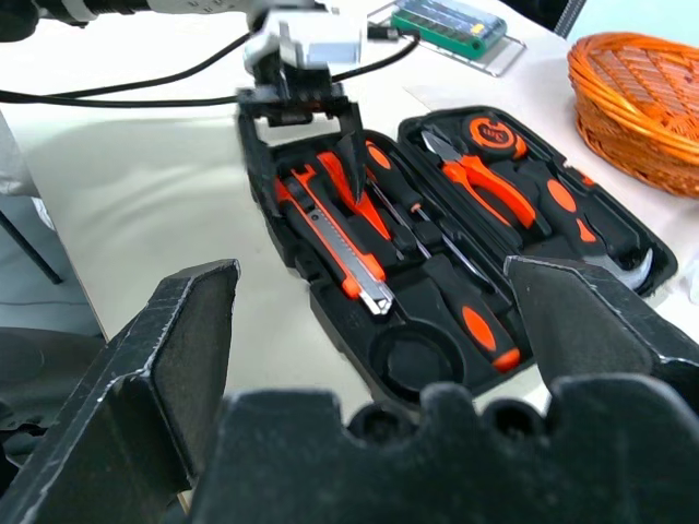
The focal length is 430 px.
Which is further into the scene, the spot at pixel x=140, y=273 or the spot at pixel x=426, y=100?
The spot at pixel x=426, y=100.
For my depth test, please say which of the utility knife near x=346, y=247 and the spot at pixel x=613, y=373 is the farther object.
The utility knife near x=346, y=247.
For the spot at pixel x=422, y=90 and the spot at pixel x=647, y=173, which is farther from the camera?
The spot at pixel x=422, y=90.
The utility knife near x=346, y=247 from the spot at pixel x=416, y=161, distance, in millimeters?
118 mm.
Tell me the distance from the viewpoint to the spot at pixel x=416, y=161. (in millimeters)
370 mm.
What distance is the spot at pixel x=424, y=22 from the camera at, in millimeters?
579 mm.
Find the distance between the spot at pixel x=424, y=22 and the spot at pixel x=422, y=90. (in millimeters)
138 mm.
